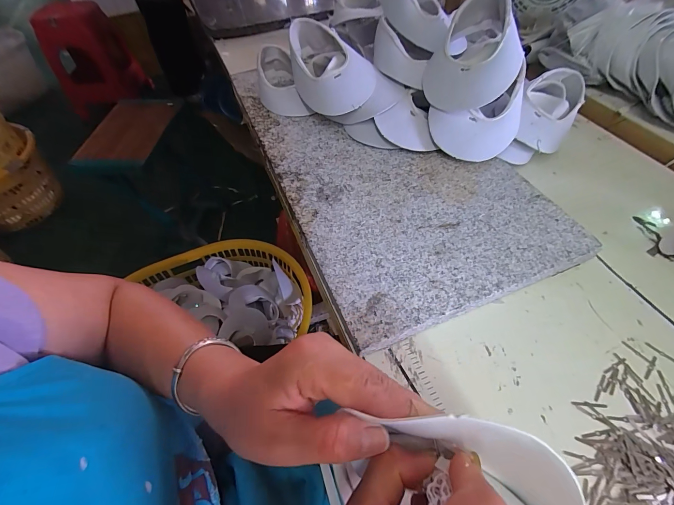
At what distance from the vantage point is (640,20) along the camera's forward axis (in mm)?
479

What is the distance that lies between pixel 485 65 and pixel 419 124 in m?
0.10

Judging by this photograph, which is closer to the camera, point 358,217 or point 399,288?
point 399,288

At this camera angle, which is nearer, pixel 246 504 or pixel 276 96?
pixel 246 504

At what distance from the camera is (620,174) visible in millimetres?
454

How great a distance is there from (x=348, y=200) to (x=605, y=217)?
33.7 centimetres

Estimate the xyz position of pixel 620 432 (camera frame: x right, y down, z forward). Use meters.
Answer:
(0.237, 0.151, 0.262)

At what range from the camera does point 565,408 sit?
27.5 centimetres

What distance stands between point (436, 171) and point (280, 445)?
379 mm

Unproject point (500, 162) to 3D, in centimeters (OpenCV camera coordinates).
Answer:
(22.9, -12.5, 43.6)

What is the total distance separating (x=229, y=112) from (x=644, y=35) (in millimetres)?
1197

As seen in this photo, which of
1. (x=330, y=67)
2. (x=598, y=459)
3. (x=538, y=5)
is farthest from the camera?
(x=538, y=5)

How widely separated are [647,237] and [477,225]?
0.22 m

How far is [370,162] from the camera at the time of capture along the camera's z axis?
1.467ft

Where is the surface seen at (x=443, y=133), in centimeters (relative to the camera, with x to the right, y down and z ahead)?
(14.6, -16.3, 42.8)

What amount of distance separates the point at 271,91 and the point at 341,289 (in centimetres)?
39.4

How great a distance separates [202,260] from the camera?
0.98 metres

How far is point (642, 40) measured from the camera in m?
0.47

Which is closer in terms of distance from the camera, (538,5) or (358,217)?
(358,217)

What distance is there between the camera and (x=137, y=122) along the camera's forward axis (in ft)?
3.23

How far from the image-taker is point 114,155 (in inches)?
36.25

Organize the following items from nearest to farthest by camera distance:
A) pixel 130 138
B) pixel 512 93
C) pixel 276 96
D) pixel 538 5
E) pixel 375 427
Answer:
pixel 375 427
pixel 512 93
pixel 276 96
pixel 538 5
pixel 130 138

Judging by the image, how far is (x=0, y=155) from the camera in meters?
1.23
